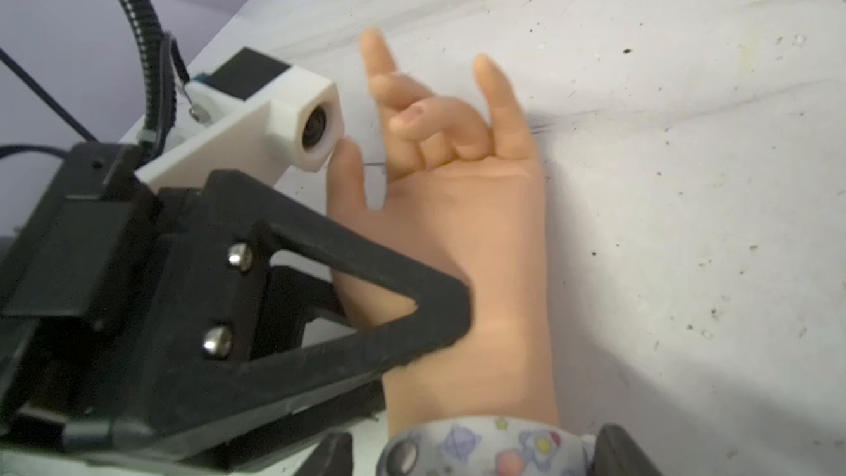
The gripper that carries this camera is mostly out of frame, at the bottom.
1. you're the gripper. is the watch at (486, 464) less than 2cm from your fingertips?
Yes
